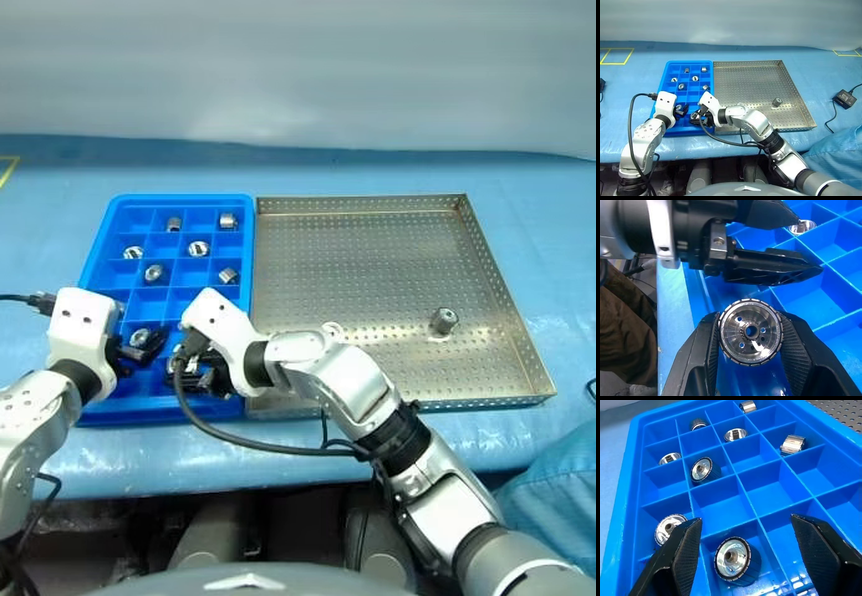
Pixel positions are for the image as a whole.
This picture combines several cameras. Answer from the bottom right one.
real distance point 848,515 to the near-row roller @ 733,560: 12.1 centimeters
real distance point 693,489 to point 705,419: 15.6 centimeters
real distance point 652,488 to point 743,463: 12.4 centimeters
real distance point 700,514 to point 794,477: 10.6 centimeters
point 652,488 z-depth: 20.2 centimeters
